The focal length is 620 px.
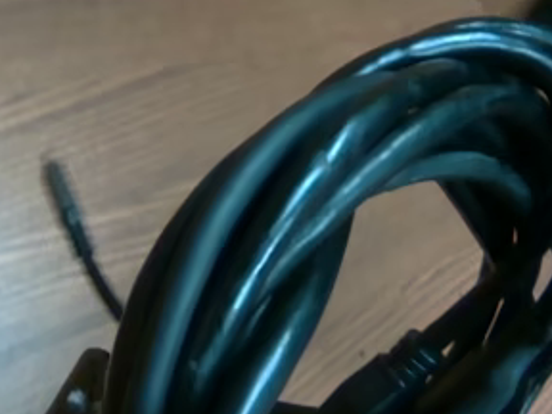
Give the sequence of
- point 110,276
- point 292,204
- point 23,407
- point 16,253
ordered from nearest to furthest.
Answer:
point 292,204, point 23,407, point 16,253, point 110,276

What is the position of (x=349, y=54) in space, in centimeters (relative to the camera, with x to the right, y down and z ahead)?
(8.6, -18.5, 76.9)

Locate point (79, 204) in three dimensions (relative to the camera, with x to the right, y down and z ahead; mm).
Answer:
(-157, -2, 483)

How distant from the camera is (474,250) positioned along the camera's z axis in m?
0.738

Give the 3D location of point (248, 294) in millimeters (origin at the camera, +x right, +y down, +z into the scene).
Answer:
(-4, 11, 77)

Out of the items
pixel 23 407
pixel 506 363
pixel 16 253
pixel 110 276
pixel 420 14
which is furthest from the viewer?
pixel 420 14

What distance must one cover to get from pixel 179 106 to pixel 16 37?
0.532 ft

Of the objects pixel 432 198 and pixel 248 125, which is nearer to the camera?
pixel 248 125

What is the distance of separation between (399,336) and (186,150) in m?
0.265

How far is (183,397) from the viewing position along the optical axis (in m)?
0.076

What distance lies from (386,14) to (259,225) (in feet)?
2.712

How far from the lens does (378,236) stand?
66.4cm

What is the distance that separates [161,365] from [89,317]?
1.328 ft

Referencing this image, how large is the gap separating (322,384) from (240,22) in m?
0.384

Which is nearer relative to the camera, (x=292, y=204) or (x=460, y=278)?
(x=292, y=204)

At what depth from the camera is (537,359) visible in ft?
0.469

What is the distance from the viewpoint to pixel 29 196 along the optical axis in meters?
0.461

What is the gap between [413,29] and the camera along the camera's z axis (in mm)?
870

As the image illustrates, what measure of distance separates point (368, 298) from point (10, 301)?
1.104ft

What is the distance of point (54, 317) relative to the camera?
437 mm

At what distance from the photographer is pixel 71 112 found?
513 millimetres

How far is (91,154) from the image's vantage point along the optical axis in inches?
19.97

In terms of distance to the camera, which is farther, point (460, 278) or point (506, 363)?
point (460, 278)
